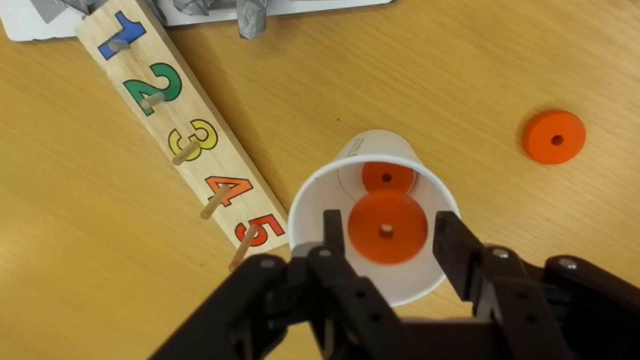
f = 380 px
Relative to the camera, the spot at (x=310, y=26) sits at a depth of 10.3 inches.
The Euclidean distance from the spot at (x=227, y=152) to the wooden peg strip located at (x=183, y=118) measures 1.5 inches.
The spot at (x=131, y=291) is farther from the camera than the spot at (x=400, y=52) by 4.4 inches.
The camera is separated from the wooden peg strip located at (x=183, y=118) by 10.7 inches.
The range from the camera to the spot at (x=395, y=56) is 10.2 inches.
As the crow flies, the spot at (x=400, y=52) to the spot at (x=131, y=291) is 12.9 inches.
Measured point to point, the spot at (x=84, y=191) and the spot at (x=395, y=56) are 11.2 inches apart.
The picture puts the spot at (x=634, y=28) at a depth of 9.1 inches.
